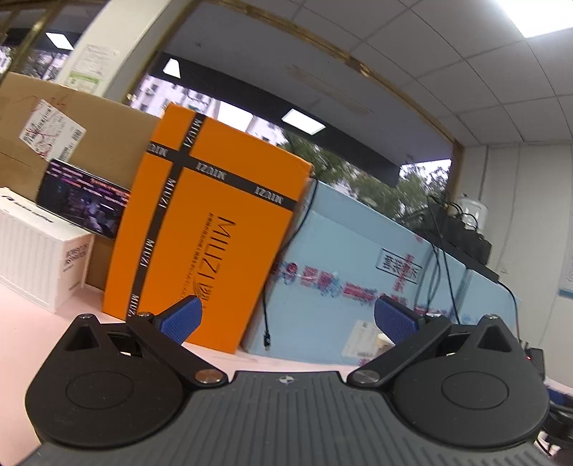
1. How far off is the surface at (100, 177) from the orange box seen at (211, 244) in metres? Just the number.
0.20
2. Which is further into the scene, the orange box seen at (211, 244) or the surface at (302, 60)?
surface at (302, 60)
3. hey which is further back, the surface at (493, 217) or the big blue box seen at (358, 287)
surface at (493, 217)
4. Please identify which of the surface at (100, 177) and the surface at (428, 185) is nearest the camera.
surface at (100, 177)
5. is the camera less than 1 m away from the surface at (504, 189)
no
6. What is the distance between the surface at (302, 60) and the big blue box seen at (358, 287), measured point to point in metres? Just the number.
2.92
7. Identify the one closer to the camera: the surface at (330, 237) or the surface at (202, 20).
surface at (330, 237)
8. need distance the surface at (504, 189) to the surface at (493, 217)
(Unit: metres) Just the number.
0.34
